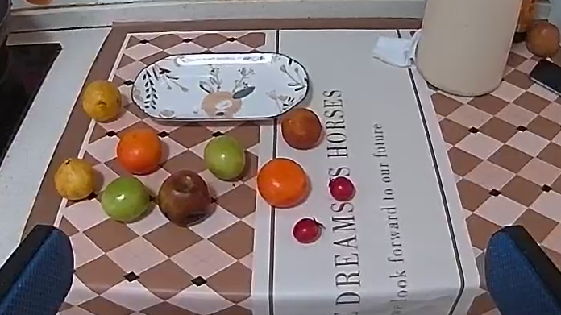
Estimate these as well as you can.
Prompt: Is the green apple's pixel x-coordinate greater than half the image width?
Response: No

Prompt: Suppose someone pokes the green apple so it slides left in the picture; does it go away from the centre or toward the centre of the frame?
Response: Away from the centre

